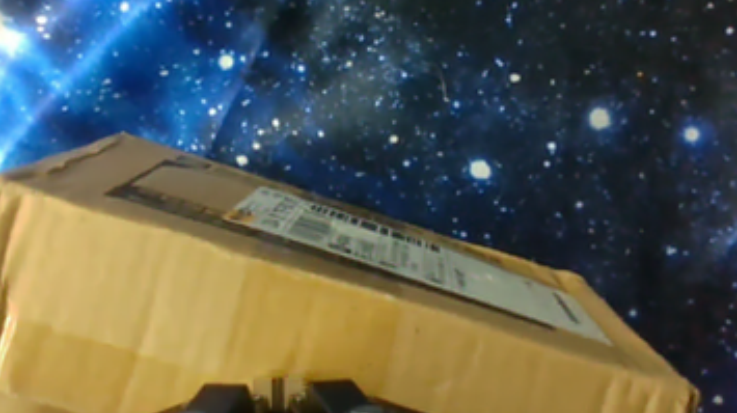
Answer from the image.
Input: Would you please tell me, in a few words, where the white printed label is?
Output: On top of the box
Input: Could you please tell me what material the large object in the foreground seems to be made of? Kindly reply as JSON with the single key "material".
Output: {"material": "cardboard"}
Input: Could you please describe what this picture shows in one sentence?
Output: A brown cardboard box with a shipping label on it sits in front of a dark blue and black starry space-patterned backdrop, with the dark tips of a gripper visible at the bottom edge.
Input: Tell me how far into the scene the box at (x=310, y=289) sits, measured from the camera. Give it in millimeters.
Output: approx. 267 millimetres
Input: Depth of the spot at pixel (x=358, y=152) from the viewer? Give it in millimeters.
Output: approx. 398 millimetres
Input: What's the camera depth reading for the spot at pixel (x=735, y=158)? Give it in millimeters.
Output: approx. 397 millimetres
